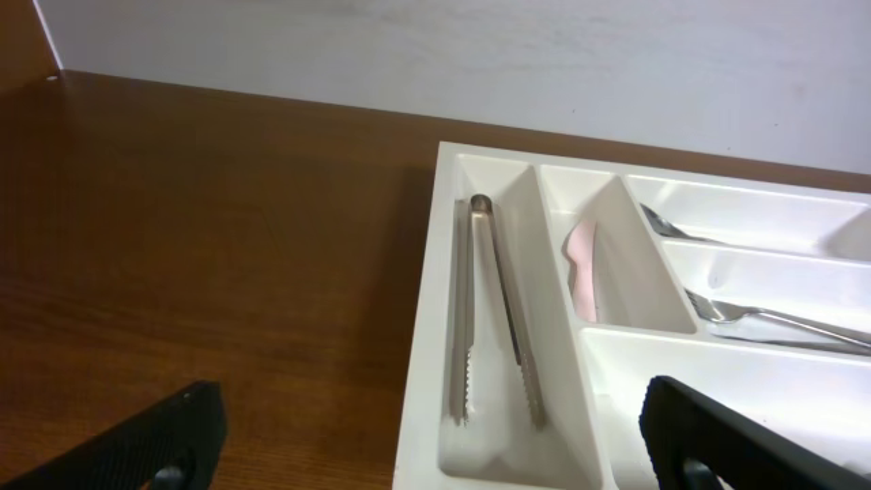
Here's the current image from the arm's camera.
The pale pink utensil at x=581, y=237: nearer than 20 centimeters to the end effector's fingertips? Answer: No
Determine the left-right offset of the tray at x=791, y=266 from the fingertips. Roughly is fine. Tell me briefly. Answer: It comes to 27 centimeters to the right.
In the direction the fingers point, how far is the tray at x=791, y=266 ahead of the jaws? Roughly is fine. Tell me briefly. Answer: Approx. 23 centimeters.
